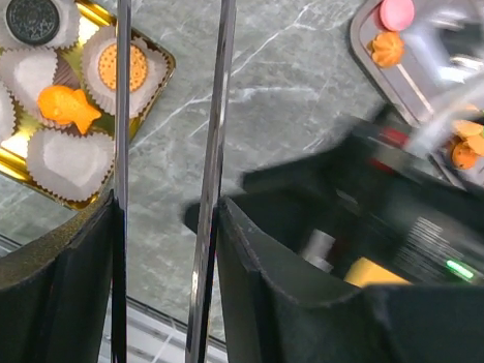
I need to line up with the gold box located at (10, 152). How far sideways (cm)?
16.0 cm left
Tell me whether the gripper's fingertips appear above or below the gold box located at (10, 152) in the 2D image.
below
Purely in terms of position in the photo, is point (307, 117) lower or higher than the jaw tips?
higher
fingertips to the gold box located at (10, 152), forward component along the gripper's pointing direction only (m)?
0.162 m
